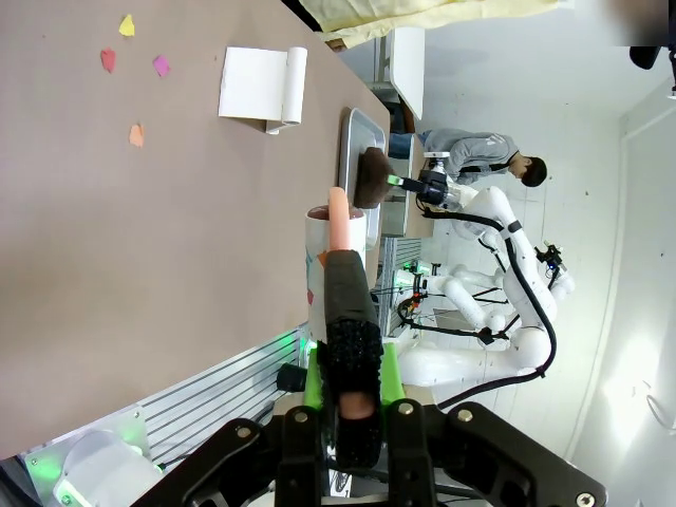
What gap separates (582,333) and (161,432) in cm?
393.0

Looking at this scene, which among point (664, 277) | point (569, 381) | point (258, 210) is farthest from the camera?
point (569, 381)

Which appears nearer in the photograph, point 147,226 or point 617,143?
point 147,226

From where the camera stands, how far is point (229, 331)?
1.835 feet

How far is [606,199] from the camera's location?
3101 millimetres

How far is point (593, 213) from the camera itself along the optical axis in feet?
10.496

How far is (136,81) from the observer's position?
12.82 inches

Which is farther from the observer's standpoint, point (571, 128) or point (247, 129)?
point (571, 128)

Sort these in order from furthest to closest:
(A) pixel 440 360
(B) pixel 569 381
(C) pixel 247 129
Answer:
(B) pixel 569 381
(A) pixel 440 360
(C) pixel 247 129

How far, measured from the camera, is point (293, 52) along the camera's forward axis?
45.5 centimetres

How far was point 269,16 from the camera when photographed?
0.510 meters

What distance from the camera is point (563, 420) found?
3522 mm

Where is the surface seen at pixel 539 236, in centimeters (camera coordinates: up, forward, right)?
(37.2, 350.6, 195.1)

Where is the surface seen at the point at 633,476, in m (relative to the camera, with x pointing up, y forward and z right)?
(-1.576, 2.033, 2.221)

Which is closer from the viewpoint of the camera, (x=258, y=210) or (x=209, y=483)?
(x=209, y=483)

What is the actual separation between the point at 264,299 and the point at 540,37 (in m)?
2.653

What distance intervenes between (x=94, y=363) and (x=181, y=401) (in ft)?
1.177

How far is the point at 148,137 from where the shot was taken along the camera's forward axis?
1.183ft

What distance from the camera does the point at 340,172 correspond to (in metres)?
0.873

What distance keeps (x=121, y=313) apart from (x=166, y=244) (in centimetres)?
9.8

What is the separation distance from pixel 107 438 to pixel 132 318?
0.826ft

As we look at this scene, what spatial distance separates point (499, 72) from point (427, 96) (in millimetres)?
1062

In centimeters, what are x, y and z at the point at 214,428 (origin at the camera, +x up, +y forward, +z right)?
(-33.9, 75.3, -28.6)
